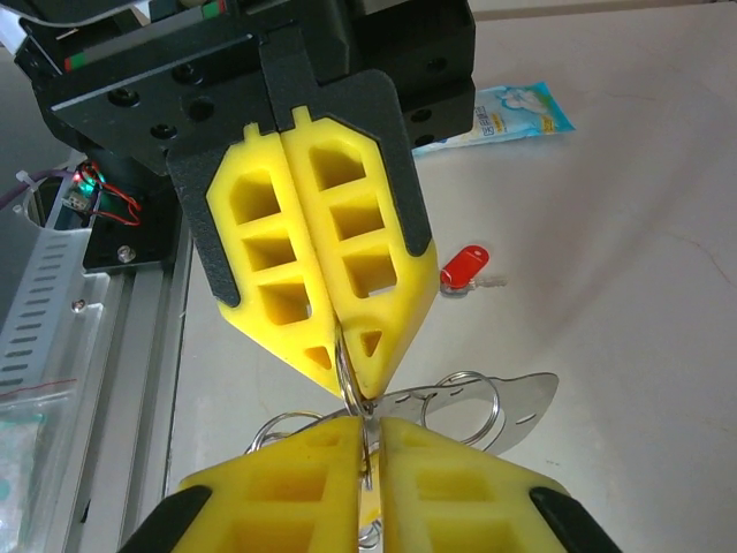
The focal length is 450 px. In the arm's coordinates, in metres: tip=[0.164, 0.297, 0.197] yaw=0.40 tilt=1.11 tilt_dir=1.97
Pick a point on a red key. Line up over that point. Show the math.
Red key: pixel (456, 275)
Spot straight below the gripper: (368, 546)
Gap right in the picture ≈ 0.066 m
Gap up in the picture ≈ 0.179 m
Picture right, in the arm's axes = (cos(yaw), sin(yaw)) = (cos(0.40), sin(0.40)) = (0.921, 0.389)
Picture up, in the arm's axes = (-sin(yaw), cos(yaw)) = (-0.389, 0.921)
Move = gap right × picture right + gap up × picture up = 0.066 × (0.921, 0.389) + 0.179 × (-0.389, 0.921) = (-0.009, 0.191) m
Target = tip + move = (0.164, 0.297) + (-0.009, 0.191) = (0.155, 0.488) m
Length of the move = √((-0.009)² + 0.191²) = 0.191 m
Lined up before moving (within 0.02 m)? 0.191 ≥ 0.02, so no
